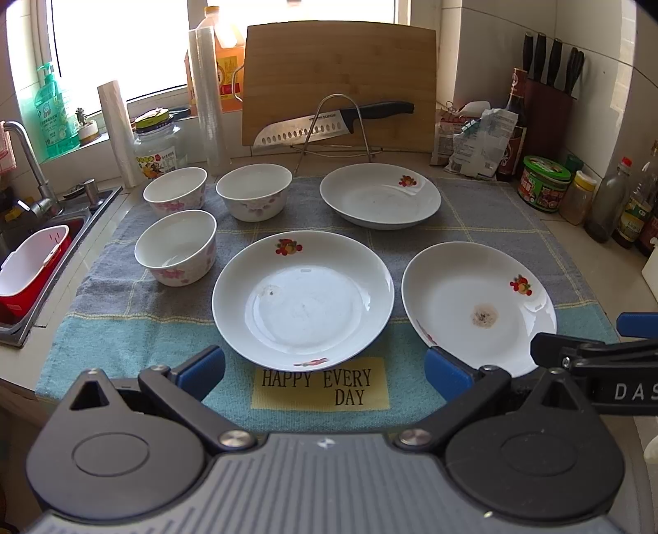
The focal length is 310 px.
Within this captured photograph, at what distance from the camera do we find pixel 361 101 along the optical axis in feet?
1.581

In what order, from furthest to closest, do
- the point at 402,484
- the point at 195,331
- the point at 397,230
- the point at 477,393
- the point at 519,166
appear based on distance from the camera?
the point at 519,166, the point at 397,230, the point at 195,331, the point at 477,393, the point at 402,484

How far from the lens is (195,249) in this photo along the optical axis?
0.377m

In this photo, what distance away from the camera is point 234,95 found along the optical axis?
1.611 ft

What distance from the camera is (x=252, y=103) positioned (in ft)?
1.611

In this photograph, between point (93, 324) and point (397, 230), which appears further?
point (397, 230)

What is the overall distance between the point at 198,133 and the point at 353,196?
376mm

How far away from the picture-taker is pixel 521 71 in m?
0.395

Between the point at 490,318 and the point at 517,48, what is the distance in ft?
1.961

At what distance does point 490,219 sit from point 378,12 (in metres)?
0.572

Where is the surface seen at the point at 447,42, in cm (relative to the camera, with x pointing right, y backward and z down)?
(26.0, -49.5, -50.7)

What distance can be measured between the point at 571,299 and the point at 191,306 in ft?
1.581

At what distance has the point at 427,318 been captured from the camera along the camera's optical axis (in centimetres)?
30.5

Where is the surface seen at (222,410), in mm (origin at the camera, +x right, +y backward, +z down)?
(-92, -240, 120)

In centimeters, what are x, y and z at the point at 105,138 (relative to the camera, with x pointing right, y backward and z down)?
(-53.8, -54.6, -32.6)

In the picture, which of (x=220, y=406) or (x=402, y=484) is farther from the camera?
(x=220, y=406)

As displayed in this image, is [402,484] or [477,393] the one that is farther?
[477,393]

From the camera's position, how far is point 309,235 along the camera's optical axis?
36.6 centimetres

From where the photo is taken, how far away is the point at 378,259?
1.082 ft

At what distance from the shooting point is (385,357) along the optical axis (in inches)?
11.08

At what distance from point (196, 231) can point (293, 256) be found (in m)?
0.134

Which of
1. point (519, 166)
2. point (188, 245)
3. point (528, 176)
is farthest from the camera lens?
point (519, 166)

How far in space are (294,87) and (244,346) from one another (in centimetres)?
45.1
